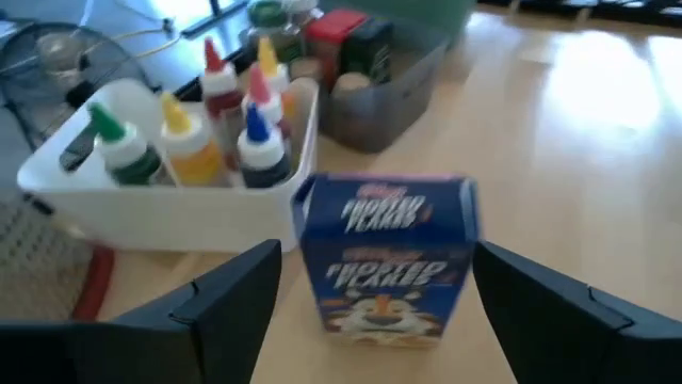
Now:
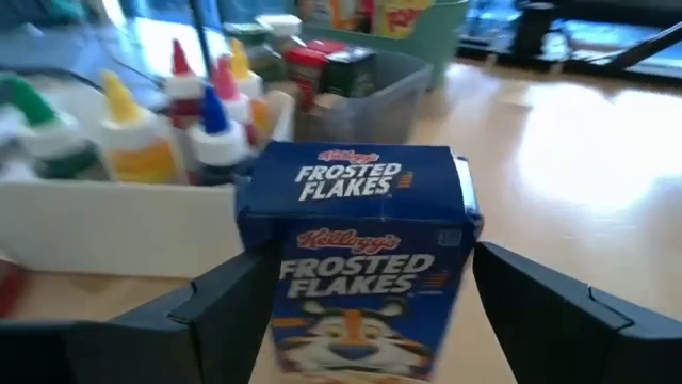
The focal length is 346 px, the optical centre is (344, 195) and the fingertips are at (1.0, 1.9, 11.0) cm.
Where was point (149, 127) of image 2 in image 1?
[200, 135]
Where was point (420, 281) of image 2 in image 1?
[435, 277]
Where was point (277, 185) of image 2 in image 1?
[329, 216]
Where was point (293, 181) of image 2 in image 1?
[341, 213]
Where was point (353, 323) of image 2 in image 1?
[383, 303]
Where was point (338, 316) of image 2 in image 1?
[372, 298]
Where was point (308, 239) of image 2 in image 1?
[352, 251]
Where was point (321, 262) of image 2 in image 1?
[361, 265]
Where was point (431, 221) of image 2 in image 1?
[443, 244]
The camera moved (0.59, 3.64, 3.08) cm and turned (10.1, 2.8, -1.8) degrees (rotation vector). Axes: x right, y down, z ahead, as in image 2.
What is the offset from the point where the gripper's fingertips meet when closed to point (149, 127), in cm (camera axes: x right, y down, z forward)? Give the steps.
Match in image 1: (200, 135)
Lens distortion: small
Without the rotation = (200, 135) rotated by (-10.1, -2.8, 1.8) degrees = (183, 191)
Parallax in y = 191 - 127 = 64 px
Pixels from centre = 191 - 195 = -4 px
Depth = (focal length · move down - pixels from centre · move ahead) / parallax = (346 · 3.64 - (-4) · 3.08) / 64 = (1259.44 - (-12.32)) / 64 = 1271.76 / 64 = 19.9 cm
Right of the camera = (x - centre x) · depth / focal length = (149 - 344) · 19.9 / 346 = -11.2 cm
Down from the camera = (y - centre y) · depth / focal length = (127 - 195) · 19.9 / 346 = -3.9 cm
Offset = (right, down, depth) - fingertips = (-11.2, -3.9, 19.9) - (1.0, 1.9, 11.0) = (-12.2, -5.8, 8.9) cm
Between the fingers? no
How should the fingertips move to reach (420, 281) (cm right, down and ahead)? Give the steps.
Match in image 1: (435, 277)
Lens distortion: small
Without the rotation = (435, 277) rotated by (-10.1, -2.8, 1.8) degrees = (418, 346)
Parallax in y = 346 - 281 = 65 px
Pixels from centre = 346 - 195 = 151 px
Depth = (focal length · move down - pixels from centre · move ahead) / parallax = (346 · 3.64 - 151 · 3.08) / 65 = (1259.44 - 465.08) / 65 = 794.36 / 65 = 12.2 cm
Right of the camera = (x - centre x) · depth / focal length = (420 - 344) · 12.2 / 346 = 2.7 cm
Down from the camera = (y - centre y) · depth / focal length = (281 - 195) · 12.2 / 346 = 3.0 cm
Offset = (right, down, depth) - fingertips = (2.7, 3.0, 12.2) - (1.0, 1.9, 11.0) = (1.7, 1.1, 1.2) cm
Between the fingers? maybe
